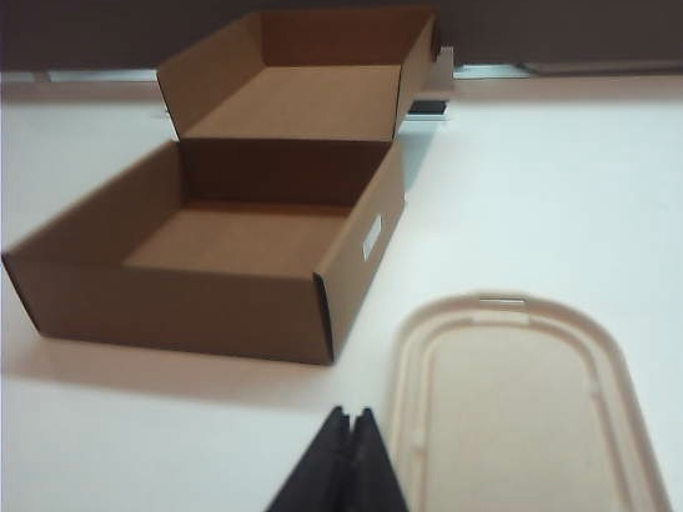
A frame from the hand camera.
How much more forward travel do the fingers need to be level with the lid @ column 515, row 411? Approx. 134 millimeters.
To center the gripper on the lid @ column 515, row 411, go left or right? Right.
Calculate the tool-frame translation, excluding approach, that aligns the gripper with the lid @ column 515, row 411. Right: 61 millimeters / down: 158 millimeters.
